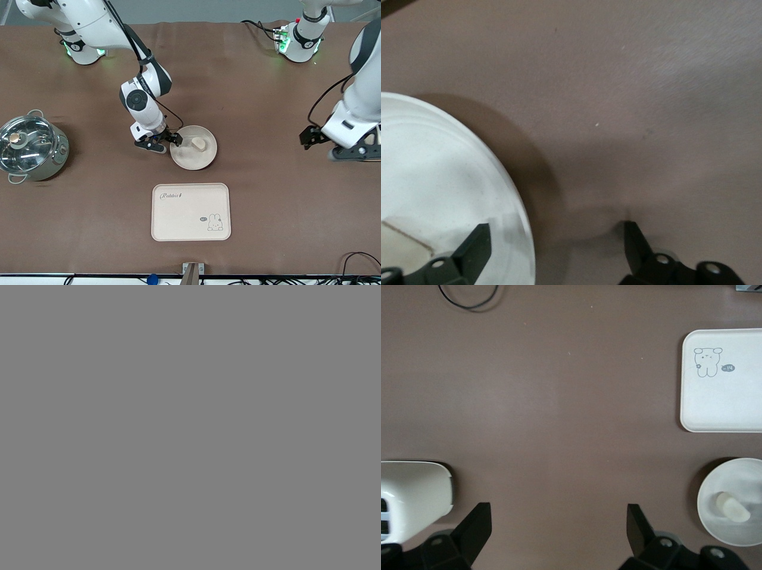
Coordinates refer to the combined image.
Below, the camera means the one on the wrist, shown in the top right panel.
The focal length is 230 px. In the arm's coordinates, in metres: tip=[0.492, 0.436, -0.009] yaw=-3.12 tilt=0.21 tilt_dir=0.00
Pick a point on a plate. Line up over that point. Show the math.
Plate: pixel (471, 179)
Going straight down, the gripper lands at: (557, 227)
Gap right in the image ≈ -0.055 m
Gap up in the image ≈ 0.037 m
Image right, in the arm's axes = (cos(yaw), sin(yaw)) = (cos(-3.12), sin(-3.12)) = (-1.000, -0.022)
Image up, in the arm's axes = (-sin(yaw), cos(yaw)) = (0.022, -1.000)
Move = gap right × image right + gap up × image up = -0.055 × (-1.000, -0.022) + 0.037 × (0.022, -1.000) = (0.056, -0.036) m
New position = tip + move = (0.492, 0.436) + (0.056, -0.036) = (0.548, 0.400) m
Length of the move = √(0.056² + (-0.036)²) = 0.067 m
Lined up before moving (within 0.02 m)? 0.067 ≥ 0.02, so no
